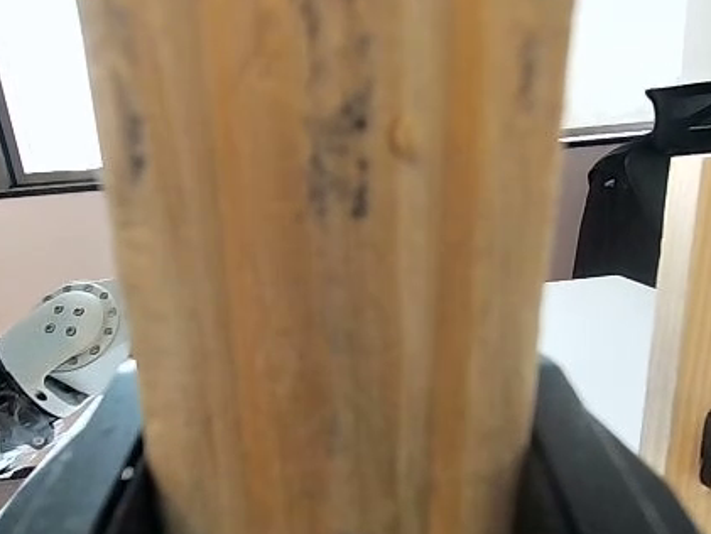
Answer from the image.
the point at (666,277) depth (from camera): 17.9 centimetres
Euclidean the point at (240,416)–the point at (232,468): 0.7 centimetres
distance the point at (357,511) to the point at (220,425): 2.0 centimetres
